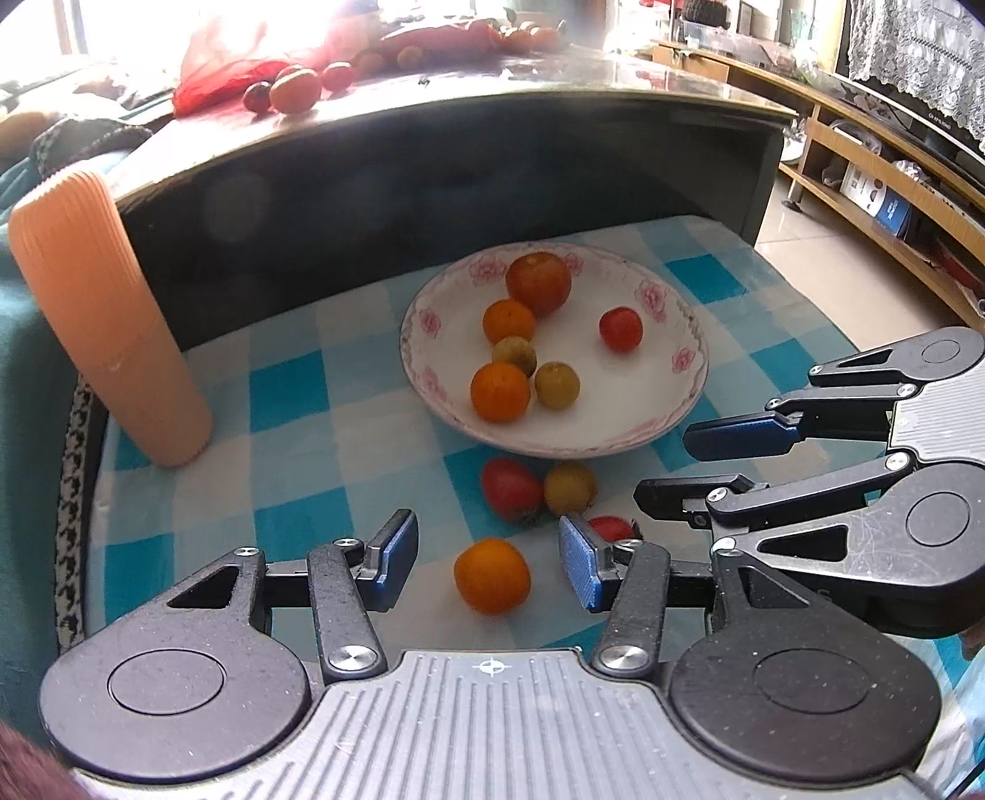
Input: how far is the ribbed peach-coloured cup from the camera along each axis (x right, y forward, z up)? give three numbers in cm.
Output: (-18.2, 15.6, 4.5)
